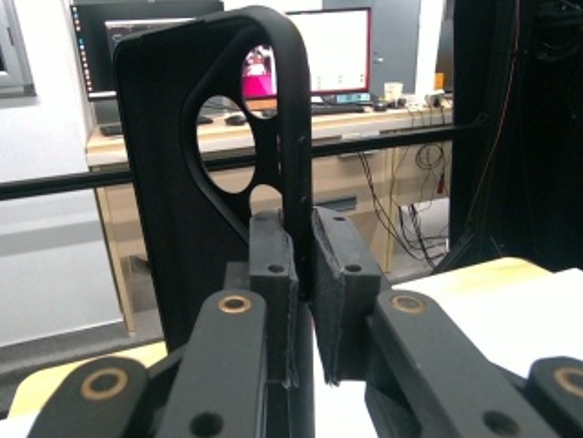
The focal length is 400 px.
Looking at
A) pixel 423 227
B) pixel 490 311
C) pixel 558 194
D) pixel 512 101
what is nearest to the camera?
pixel 490 311

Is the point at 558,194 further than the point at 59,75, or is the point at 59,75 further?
the point at 558,194

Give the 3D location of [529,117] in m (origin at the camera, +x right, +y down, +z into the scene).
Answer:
(0.809, -0.347, 1.421)

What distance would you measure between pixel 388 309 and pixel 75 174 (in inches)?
43.02

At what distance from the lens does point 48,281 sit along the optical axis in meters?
1.305

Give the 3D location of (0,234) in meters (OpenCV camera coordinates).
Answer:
(-0.949, 0.051, 1.203)

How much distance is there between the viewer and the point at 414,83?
3.628 metres

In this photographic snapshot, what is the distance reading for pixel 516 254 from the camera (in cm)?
161.8

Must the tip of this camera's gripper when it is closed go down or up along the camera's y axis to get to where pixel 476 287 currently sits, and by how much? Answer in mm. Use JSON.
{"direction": "down", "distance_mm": 100}

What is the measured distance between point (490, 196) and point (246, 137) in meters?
0.910

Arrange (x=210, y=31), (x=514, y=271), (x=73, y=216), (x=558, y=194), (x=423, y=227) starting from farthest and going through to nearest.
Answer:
1. (x=423, y=227)
2. (x=558, y=194)
3. (x=73, y=216)
4. (x=514, y=271)
5. (x=210, y=31)

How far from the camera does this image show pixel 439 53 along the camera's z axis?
3.384 metres

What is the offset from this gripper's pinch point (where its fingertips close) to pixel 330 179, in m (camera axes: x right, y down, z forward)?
(0.158, -0.169, 1.544)

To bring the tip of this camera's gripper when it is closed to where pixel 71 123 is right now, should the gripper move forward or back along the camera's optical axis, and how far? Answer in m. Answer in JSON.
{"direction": "forward", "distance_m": 1.068}

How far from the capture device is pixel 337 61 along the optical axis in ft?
5.931

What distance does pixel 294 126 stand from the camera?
0.303 ft

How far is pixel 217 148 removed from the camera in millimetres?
1373

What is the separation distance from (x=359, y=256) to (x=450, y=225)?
1659mm

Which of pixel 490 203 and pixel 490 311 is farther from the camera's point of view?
pixel 490 203

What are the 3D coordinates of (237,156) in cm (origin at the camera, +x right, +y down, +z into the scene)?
(-15.9, -18.3, 114.2)

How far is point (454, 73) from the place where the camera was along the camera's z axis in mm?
1401

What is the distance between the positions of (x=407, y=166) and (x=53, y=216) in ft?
4.666

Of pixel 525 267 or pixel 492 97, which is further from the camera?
pixel 492 97

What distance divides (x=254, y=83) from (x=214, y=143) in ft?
1.795

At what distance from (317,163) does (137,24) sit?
3.004 feet

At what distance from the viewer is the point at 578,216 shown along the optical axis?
145.5 centimetres

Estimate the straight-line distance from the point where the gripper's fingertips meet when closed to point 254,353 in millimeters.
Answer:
57
